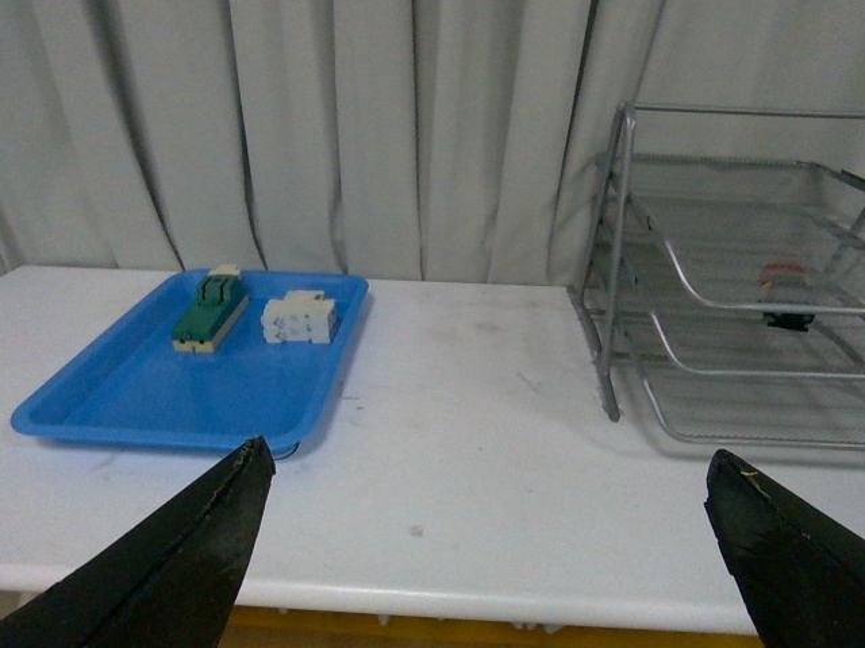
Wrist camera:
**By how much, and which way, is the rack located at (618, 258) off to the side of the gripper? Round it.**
right by 16cm

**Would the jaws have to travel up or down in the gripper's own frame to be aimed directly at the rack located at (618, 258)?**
down

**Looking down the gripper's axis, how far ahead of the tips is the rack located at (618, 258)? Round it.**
around 39cm

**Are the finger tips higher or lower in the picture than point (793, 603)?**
higher

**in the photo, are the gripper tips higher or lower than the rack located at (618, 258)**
lower

